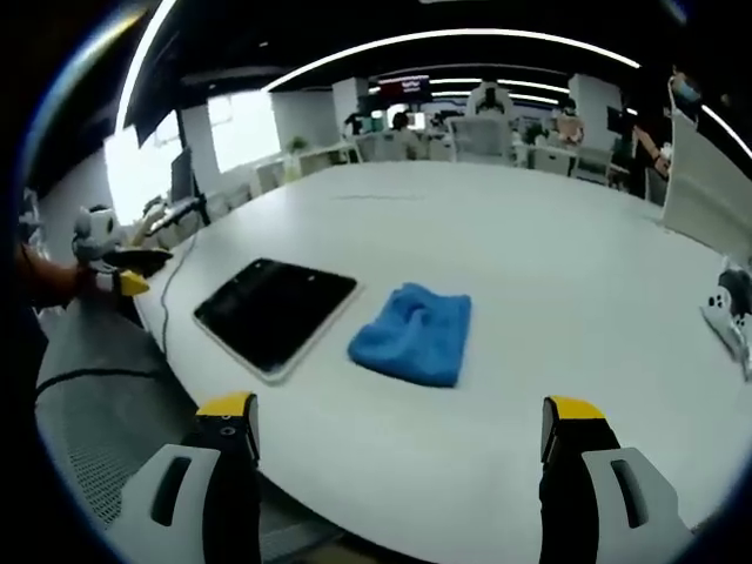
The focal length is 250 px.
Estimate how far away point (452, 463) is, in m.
0.132
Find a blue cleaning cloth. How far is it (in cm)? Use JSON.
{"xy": [414, 343], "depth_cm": 20.4}
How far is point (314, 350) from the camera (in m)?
0.228
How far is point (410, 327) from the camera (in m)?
0.222
